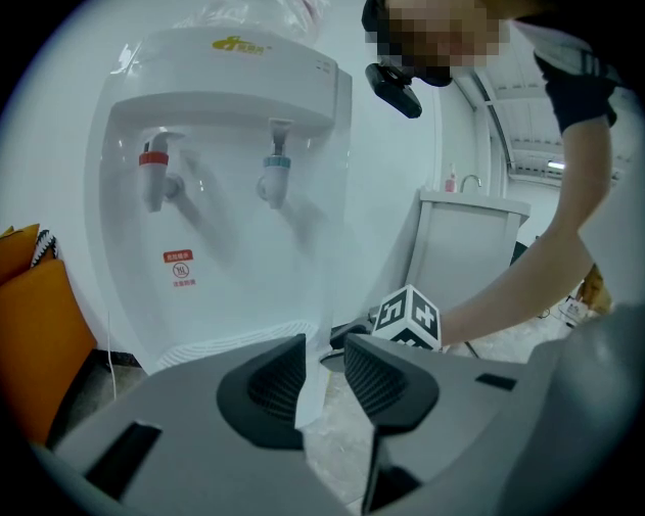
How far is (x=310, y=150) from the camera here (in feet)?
0.55

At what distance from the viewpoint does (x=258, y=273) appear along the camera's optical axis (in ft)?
0.62

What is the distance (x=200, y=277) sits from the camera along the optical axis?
0.15m

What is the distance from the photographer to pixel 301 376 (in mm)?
96

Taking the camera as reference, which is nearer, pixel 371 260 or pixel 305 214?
pixel 305 214

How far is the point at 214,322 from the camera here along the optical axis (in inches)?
6.83

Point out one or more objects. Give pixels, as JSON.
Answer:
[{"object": "white water dispenser", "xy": [230, 150]}]

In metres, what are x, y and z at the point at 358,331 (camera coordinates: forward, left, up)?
(0.263, -0.065, -0.135)

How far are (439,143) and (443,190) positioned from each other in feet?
1.07

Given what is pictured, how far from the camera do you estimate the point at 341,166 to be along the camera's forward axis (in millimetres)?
175

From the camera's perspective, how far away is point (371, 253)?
2.214 ft

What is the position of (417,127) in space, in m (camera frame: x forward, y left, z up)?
(0.572, -0.488, 0.675)

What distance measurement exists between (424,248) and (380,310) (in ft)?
2.27

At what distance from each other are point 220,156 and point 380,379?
0.769ft

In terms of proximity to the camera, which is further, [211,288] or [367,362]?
[211,288]

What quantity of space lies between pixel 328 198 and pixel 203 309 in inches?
8.38

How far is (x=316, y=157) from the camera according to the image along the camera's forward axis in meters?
0.17

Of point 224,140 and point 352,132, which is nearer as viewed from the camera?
point 224,140
